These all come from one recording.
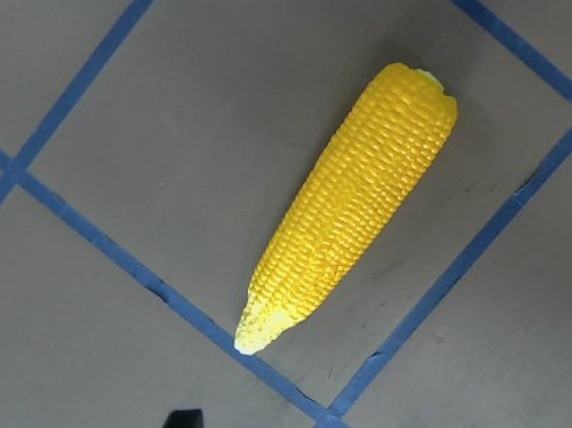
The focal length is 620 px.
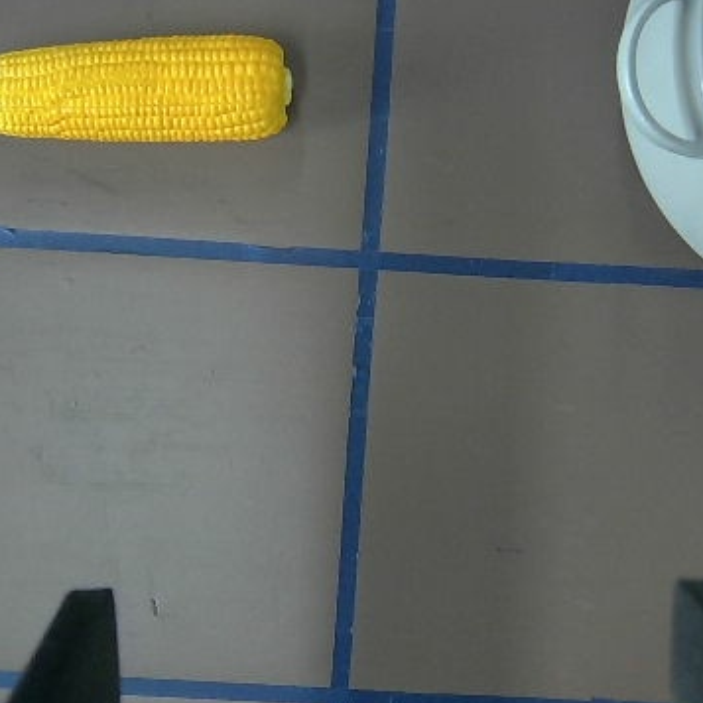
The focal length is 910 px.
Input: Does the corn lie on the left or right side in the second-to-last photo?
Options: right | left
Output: right
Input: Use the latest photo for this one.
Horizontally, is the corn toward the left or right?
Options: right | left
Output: left
